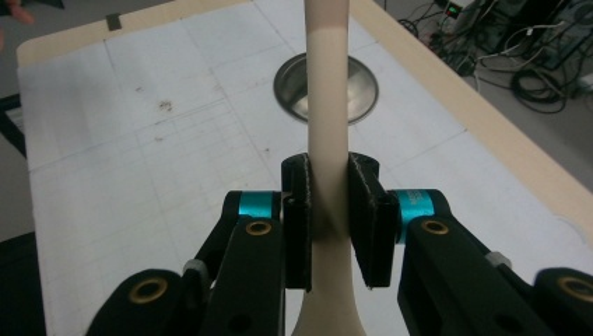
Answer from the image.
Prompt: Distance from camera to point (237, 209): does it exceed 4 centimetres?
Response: yes

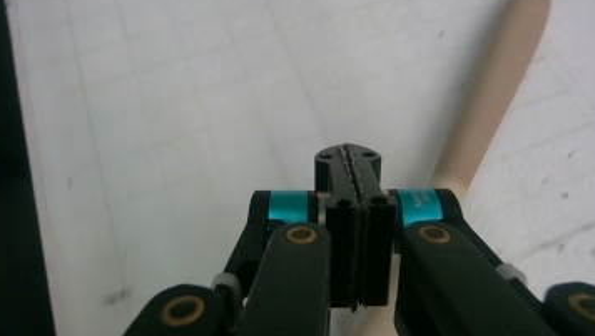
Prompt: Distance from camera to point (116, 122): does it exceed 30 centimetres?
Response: no

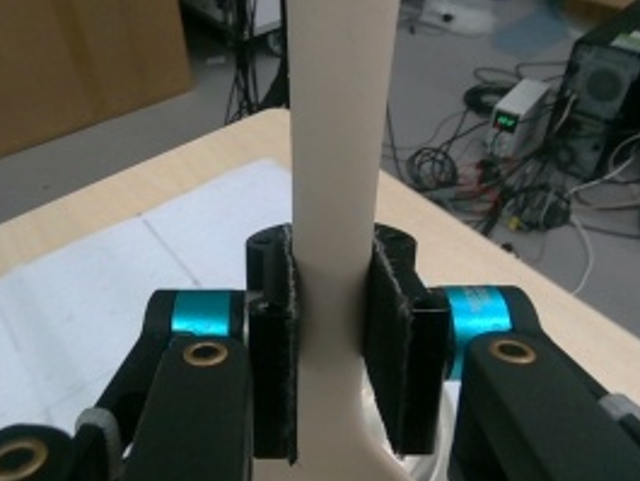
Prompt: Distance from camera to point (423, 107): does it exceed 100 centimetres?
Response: yes

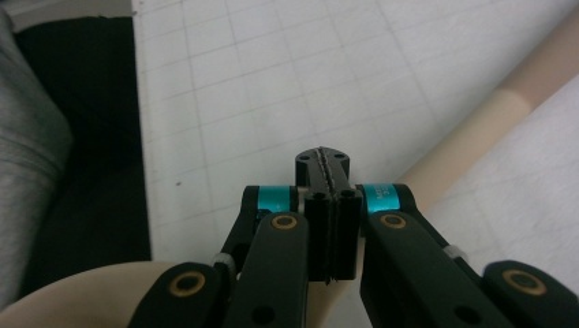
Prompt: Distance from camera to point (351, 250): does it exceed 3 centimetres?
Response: yes

